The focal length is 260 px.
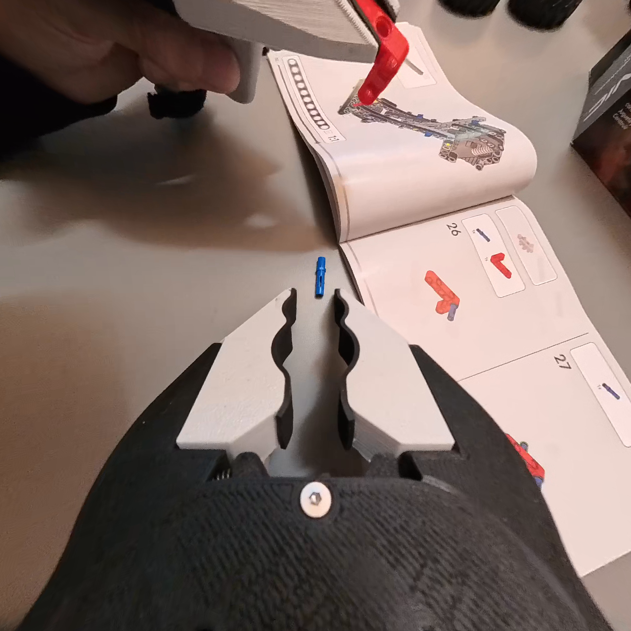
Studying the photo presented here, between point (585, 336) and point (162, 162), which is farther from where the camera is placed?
point (162, 162)

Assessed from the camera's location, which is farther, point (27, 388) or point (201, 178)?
point (201, 178)

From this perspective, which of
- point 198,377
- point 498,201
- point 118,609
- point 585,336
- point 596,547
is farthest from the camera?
point 498,201

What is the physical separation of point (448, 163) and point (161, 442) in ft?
0.612

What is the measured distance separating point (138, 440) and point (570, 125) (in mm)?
326

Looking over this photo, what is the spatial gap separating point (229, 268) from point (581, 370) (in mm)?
211

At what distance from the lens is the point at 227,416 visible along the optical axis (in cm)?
6.9

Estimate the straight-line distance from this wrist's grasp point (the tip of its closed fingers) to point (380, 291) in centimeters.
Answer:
3.8

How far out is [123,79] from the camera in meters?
0.142

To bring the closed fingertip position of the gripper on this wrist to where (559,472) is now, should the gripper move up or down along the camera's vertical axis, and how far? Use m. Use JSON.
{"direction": "down", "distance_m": 0.094}

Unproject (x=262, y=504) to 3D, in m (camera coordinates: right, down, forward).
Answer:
(-0.010, 0.035, 0.049)

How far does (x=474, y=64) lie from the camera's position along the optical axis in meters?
0.216

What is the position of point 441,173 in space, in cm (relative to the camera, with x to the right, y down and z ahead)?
(7.3, -8.2, 15.3)

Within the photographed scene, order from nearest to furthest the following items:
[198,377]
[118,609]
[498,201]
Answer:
[118,609]
[198,377]
[498,201]

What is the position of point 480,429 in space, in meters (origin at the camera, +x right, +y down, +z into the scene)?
(0.042, 0.028, 0.066)

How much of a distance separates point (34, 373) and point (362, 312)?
0.558 feet

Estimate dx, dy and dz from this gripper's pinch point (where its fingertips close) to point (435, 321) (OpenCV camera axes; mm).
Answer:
(70, 18, 1)

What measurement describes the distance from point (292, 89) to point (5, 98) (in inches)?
6.51

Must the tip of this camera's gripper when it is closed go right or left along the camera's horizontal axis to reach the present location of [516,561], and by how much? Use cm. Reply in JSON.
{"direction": "right", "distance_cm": 3.2}

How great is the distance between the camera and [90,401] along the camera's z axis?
0.443 feet

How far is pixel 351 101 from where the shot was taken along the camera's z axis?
197mm

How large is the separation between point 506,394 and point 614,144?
0.185 meters

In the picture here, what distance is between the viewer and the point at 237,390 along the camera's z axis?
76 millimetres

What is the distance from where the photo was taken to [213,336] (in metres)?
0.147

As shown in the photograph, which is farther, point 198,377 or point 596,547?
point 596,547

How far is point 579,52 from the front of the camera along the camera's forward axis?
226mm

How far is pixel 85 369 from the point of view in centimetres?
13.9
